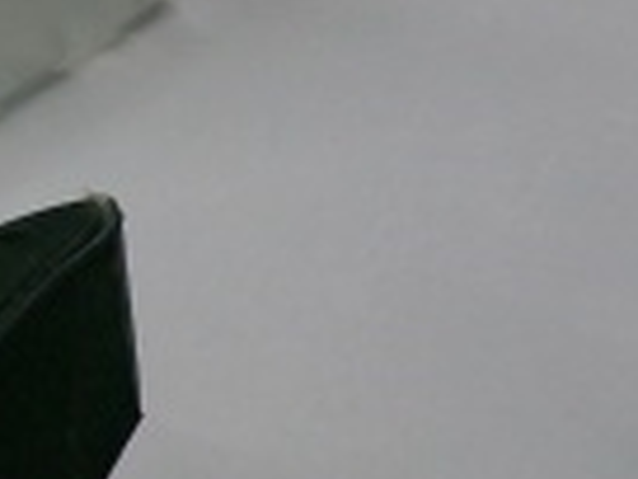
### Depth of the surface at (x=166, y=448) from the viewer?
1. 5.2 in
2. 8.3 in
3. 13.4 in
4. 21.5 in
2.

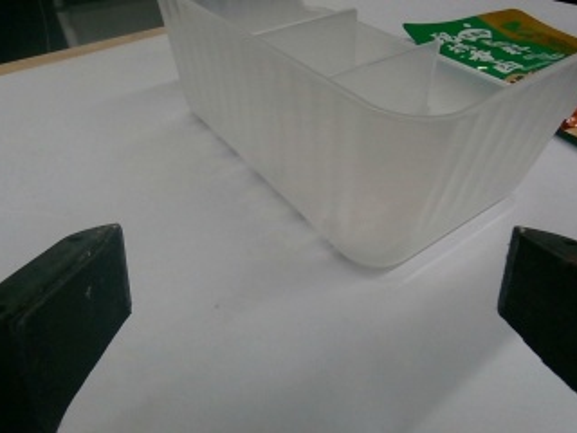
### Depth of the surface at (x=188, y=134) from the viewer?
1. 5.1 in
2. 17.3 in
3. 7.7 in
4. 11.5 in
4.

